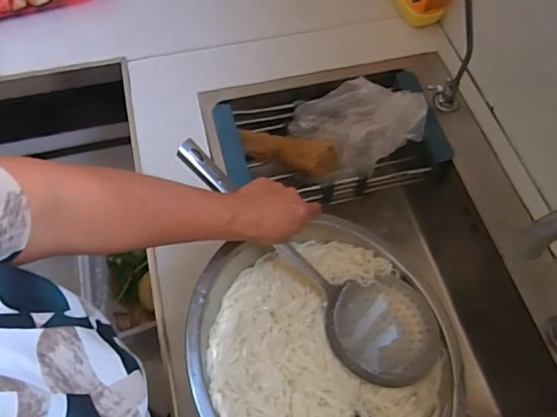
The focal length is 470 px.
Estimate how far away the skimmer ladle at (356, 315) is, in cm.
58.9
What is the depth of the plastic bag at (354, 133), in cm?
78.2
